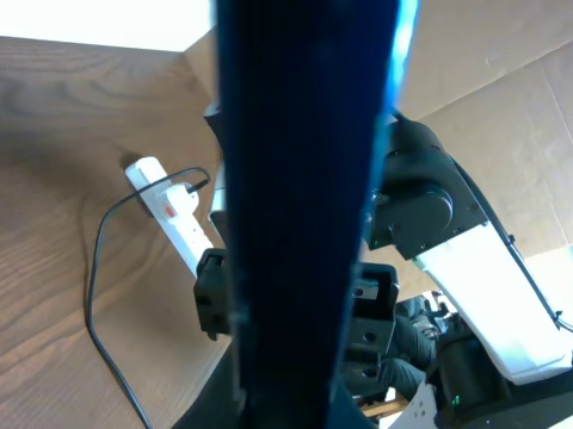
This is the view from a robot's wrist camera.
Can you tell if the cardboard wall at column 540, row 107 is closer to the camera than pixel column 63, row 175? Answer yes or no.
No.
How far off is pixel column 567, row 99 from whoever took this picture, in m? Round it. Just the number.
0.76
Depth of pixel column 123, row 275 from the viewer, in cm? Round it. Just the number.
48
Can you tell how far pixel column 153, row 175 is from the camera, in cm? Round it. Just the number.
57
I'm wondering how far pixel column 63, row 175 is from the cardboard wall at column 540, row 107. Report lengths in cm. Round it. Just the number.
85
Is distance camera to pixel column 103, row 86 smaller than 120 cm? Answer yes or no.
Yes.
